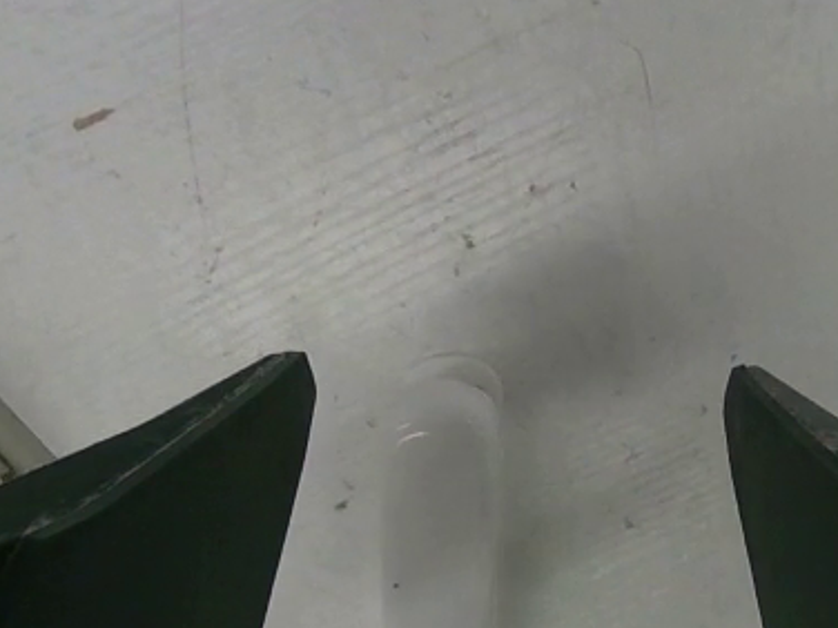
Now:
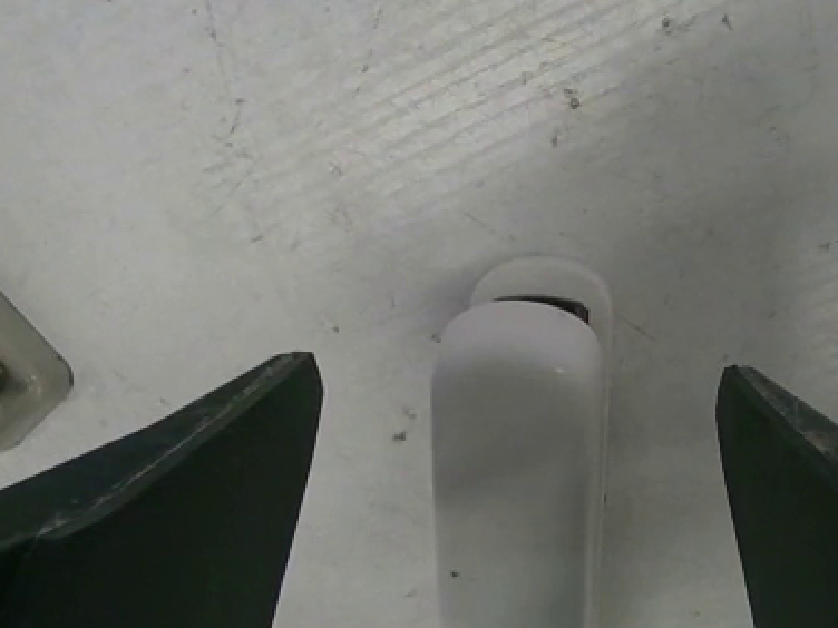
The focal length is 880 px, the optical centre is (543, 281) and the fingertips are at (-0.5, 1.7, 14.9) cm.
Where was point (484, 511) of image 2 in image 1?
[420, 533]
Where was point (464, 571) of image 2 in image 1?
[403, 582]
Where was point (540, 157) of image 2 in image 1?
[446, 284]
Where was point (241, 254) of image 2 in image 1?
[214, 366]
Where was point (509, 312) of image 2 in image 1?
[435, 387]
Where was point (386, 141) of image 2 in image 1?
[331, 275]
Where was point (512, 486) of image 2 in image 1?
[441, 512]
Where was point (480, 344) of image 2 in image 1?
[413, 406]
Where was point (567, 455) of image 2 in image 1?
[479, 487]
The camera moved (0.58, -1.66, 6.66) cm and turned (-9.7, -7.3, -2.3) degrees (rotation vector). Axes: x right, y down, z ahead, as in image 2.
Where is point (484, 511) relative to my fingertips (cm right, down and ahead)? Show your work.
Same point in image 1: (420, 533)
Lens distortion: small
Corrected for the turn = (420, 533) rotated by (9.7, 7.3, 2.3) degrees = (529, 373)
Disparity in y = 373 - 511 = -138 px
Pixels from centre = 373 - 281 = 92 px
Depth = (focal length × move down - pixels from centre × move ahead) / disparity = (880 × (-1.66) - 92 × 6.66) / (-138) = (-1460.8 - 612.72) / (-138) = -2073.52 / (-138) = 15.0 cm
Right of the camera = (x - centre x) × depth / focal length = (484 - 543) × 15.0 / 880 = -1.0 cm
Down from the camera = (y - centre y) × depth / focal length = (511 - 281) × 15.0 / 880 = 3.9 cm
Offset = (right, down, depth) - fingertips = (-1.0, 3.9, 15.0) - (-0.5, 1.7, 14.9) = (-0.5, 2.2, 0.1) cm
Between the fingers? maybe
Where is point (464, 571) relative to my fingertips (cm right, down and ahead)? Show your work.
Same point in image 1: (403, 582)
Lens distortion: small
Corrected for the turn = (403, 582) rotated by (9.7, 7.3, 2.3) degrees = (511, 417)
Disparity in y = 417 - 571 = -154 px
Pixels from centre = 417 - 281 = 136 px
Depth = (focal length × move down - pixels from centre × move ahead) / disparity = (880 × (-1.66) - 136 × 6.66) / (-154) = (-1460.8 - 905.76) / (-154) = -2366.56 / (-154) = 15.4 cm
Right of the camera = (x - centre x) × depth / focal length = (464 - 543) × 15.4 / 880 = -1.4 cm
Down from the camera = (y - centre y) × depth / focal length = (571 - 281) × 15.4 / 880 = 5.1 cm
Offset = (right, down, depth) - fingertips = (-1.4, 5.1, 15.4) - (-0.5, 1.7, 14.9) = (-0.9, 3.4, 0.5) cm
Between the fingers? no
